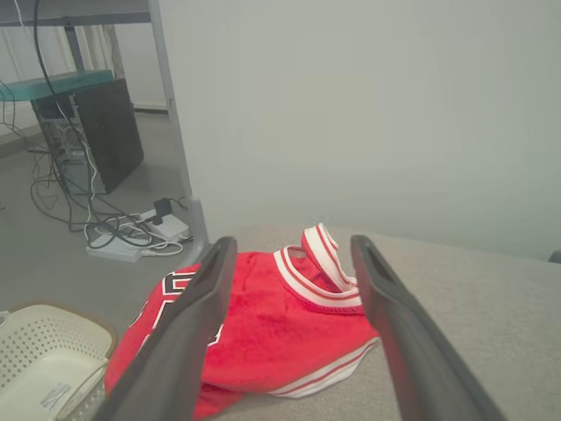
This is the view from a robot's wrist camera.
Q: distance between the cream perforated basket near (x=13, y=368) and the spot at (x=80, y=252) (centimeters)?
52.8 cm
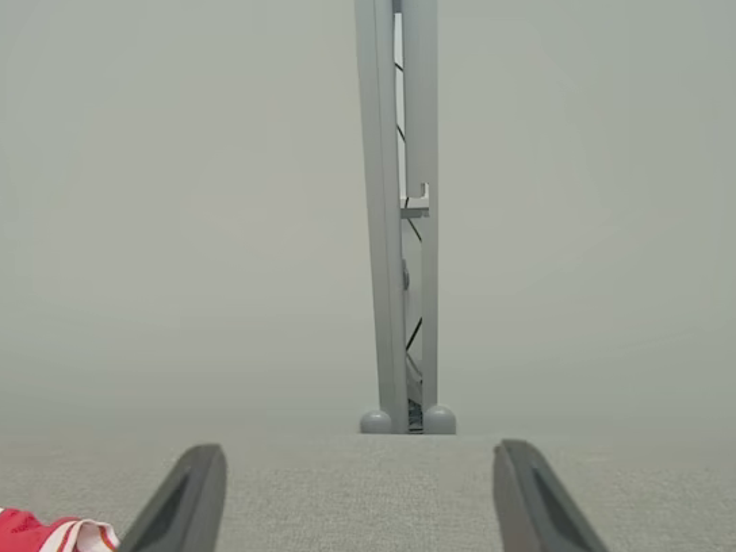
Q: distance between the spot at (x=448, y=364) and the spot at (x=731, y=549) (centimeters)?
45.5 cm
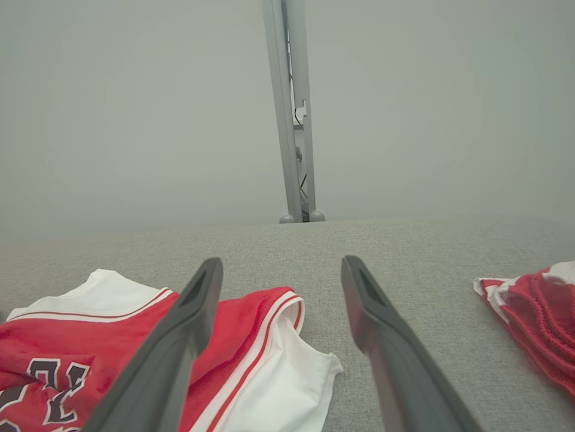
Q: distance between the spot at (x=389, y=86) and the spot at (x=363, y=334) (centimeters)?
64.1 cm
